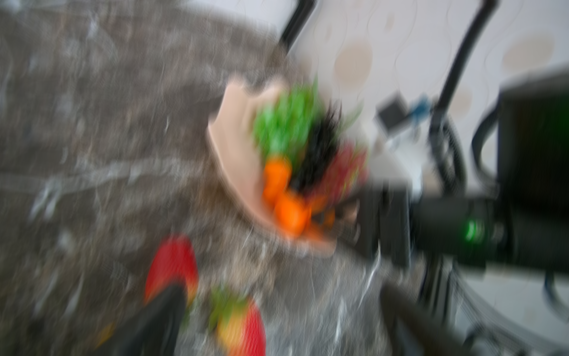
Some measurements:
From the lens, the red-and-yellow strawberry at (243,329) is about 0.177 m away.
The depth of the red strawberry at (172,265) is 0.172 m.
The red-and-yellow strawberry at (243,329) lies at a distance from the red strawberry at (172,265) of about 0.082 m.
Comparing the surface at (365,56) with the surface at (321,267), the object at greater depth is the surface at (365,56).
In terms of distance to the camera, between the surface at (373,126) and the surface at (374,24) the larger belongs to the surface at (374,24).
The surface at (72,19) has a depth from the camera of 0.252 m.
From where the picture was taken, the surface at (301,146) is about 0.343 m away.
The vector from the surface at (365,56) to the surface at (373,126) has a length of 0.411 m.
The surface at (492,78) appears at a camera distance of 0.382 m.
